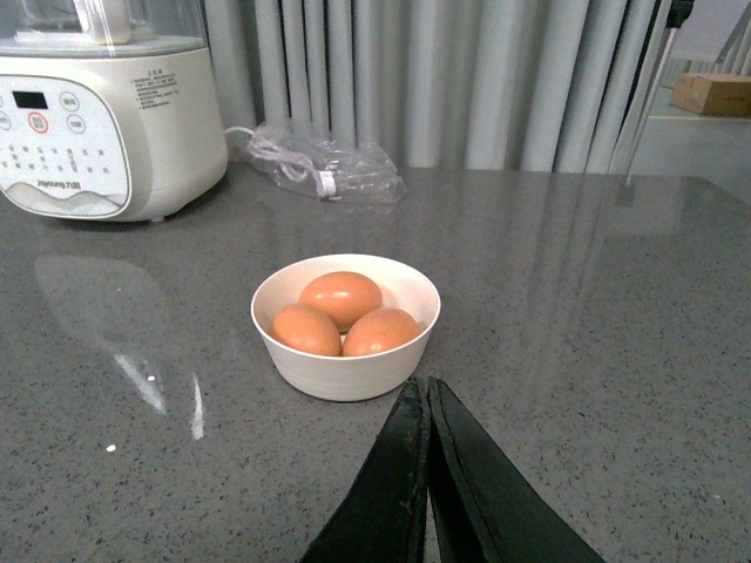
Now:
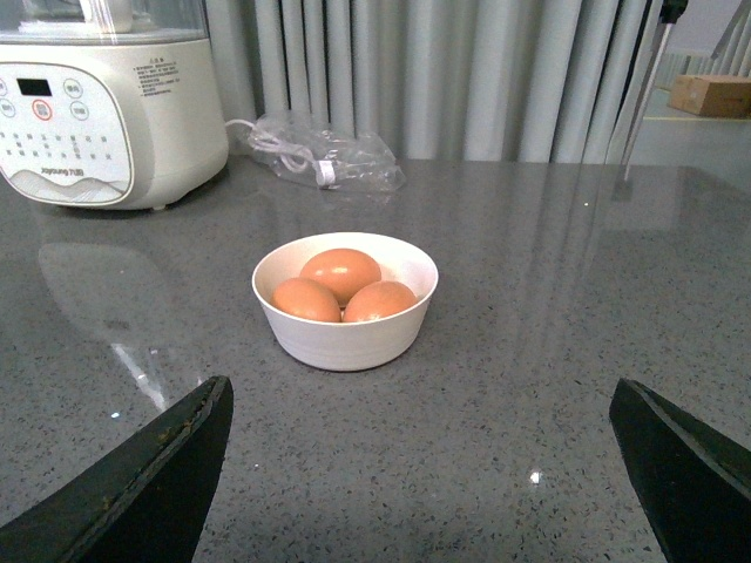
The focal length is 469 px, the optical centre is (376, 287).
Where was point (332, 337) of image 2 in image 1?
[333, 370]
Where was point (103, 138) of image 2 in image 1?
[100, 152]
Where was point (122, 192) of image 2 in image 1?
[120, 206]
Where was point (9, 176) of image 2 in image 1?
[5, 188]
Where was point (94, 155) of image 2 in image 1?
[91, 168]
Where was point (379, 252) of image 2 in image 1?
[381, 275]
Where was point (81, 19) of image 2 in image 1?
[78, 29]
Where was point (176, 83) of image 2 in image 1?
[174, 95]
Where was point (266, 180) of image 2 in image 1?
[266, 188]
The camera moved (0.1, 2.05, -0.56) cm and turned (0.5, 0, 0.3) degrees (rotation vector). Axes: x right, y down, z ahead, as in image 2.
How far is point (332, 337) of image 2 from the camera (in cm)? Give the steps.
Match in image 1: (333, 370)
Lens distortion: small
Corrected for the turn = (333, 370) rotated by (-0.5, 0, -0.3) degrees = (333, 374)
Parallax in y = 374 - 337 = 37 px
Pixels from centre = 374 - 287 = 87 px
Depth = (focal length × move down - pixels from centre × move ahead) / parallax = (469 × 2.05 - 87 × (-0.56)) / 37 = (961.45 - (-48.72)) / 37 = 1010.17 / 37 = 27.3 cm
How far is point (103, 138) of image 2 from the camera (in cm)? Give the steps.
Match in image 1: (100, 152)
Lens distortion: small
Corrected for the turn = (100, 152) rotated by (-0.5, 0, -0.3) degrees = (100, 158)
Parallax in y = 158 - 138 = 20 px
Pixels from centre = 158 - 287 = -129 px
Depth = (focal length × move down - pixels from centre × move ahead) / parallax = (469 × 2.05 - (-129) × (-0.56)) / 20 = (961.45 - 72.24) / 20 = 889.21 / 20 = 44.5 cm
